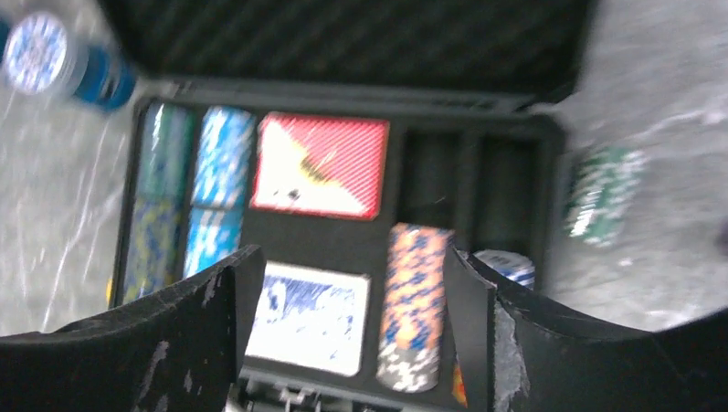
Give me the range from the camera to the spot at pixel 496,232. In centimetres, please. Number only.
Answer: 28.0
Camera distance of the spot at pixel 378,407? In centimetres, please. Number only.
Answer: 30.0
What's the as-the-crow-flies distance from the spot at pixel 183,202 to the spot at pixel 496,232? In centimetres, please. Number only.
Answer: 23.8
What depth would a depth sensor at the camera report for the spot at pixel 228,218? In centimetres, please. Number only.
Answer: 29.2
Please tell me the depth of the spot at pixel 518,170 as seen from the camera. In centimetres, please. Number only.
Answer: 27.7
How far are the spot at pixel 228,218 and the spot at pixel 502,217 from each other? In centimetres, please. Number only.
Answer: 19.8
Tell me the distance between the camera and the spot at pixel 108,105. In centimetres, please. Number only.
Answer: 37.5
What's the camera's distance to the spot at pixel 183,202? In centimetres, please. Number only.
Answer: 31.0
